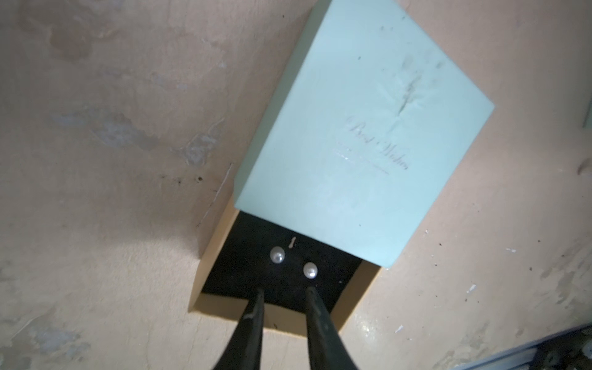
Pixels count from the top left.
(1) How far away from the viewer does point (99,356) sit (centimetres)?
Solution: 12.5 cm.
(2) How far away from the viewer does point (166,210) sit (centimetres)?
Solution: 10.8 cm.
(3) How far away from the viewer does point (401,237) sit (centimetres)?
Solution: 10.8 cm.
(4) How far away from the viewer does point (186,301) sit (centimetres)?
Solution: 12.7 cm.
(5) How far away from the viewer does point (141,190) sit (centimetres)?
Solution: 10.3 cm.
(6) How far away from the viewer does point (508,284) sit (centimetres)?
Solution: 20.8 cm.
